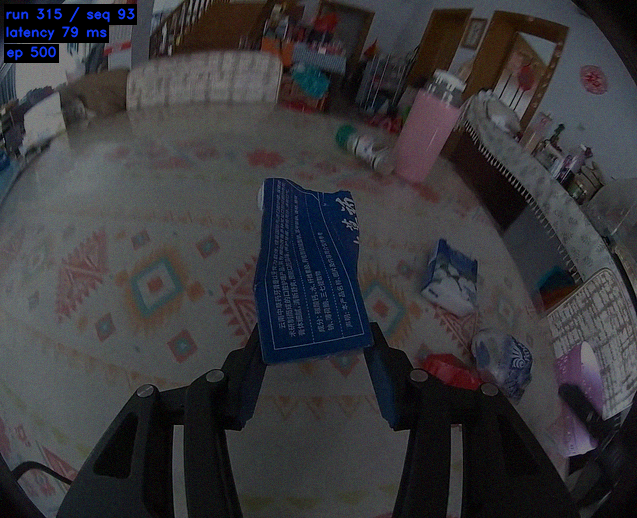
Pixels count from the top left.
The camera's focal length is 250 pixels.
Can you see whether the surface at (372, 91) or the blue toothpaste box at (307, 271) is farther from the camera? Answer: the surface at (372, 91)
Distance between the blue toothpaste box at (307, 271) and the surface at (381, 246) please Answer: 6.2 in
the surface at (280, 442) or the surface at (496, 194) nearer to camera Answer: the surface at (280, 442)
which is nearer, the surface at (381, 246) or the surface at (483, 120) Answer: the surface at (381, 246)
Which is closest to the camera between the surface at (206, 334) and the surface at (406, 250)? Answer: the surface at (206, 334)
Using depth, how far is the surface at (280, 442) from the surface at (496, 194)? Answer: 62.7 in
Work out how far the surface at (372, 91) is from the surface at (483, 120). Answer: 102.2 in
